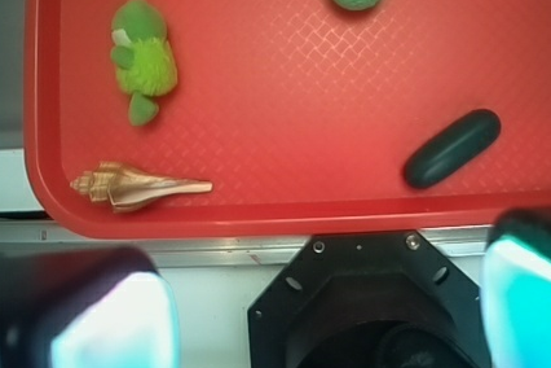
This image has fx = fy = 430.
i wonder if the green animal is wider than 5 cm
no

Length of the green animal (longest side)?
7.0 cm

